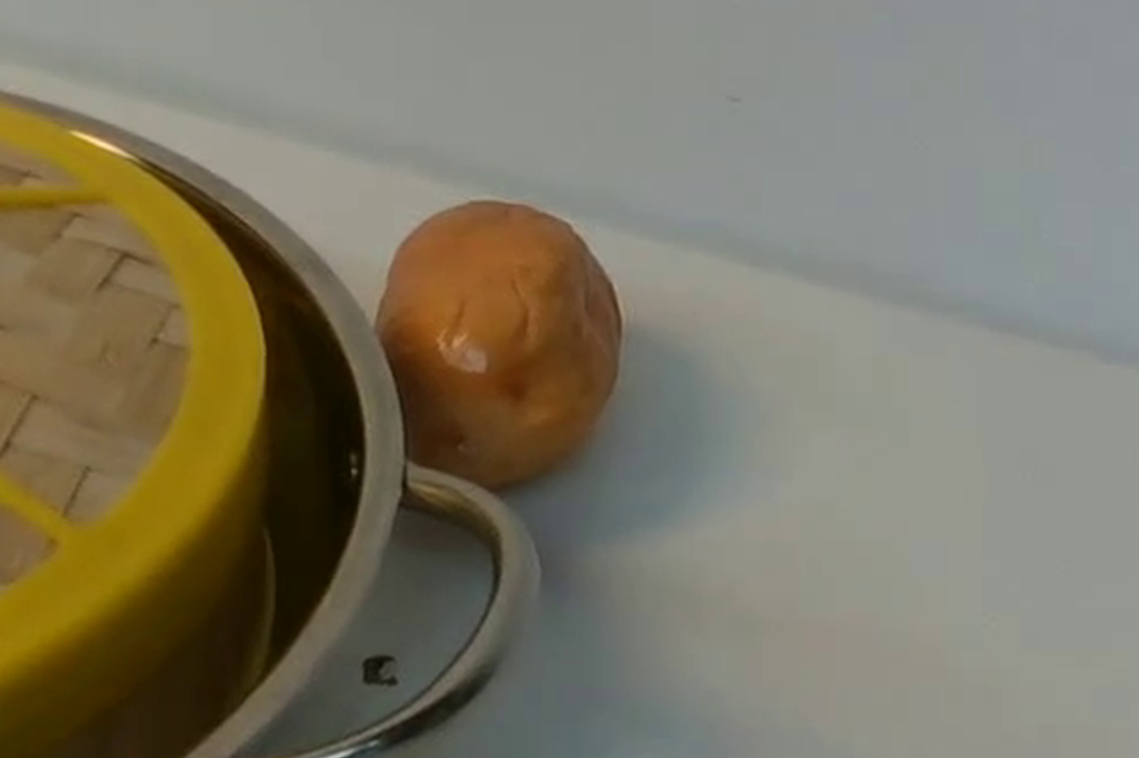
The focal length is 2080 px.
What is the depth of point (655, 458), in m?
0.554
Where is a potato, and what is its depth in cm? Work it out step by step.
Pixel: (497, 304)
Edge pixels: (469, 202), (538, 474)
Size in the image = √((538 - 469)² + (474 - 202)²) = 281 px
Physical size ≈ 7.2 cm
Depth = focal length · physical size / size in the image = 2080 · 7.2 / 281 = 53.3 cm
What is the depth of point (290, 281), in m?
0.471
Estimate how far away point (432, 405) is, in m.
0.498
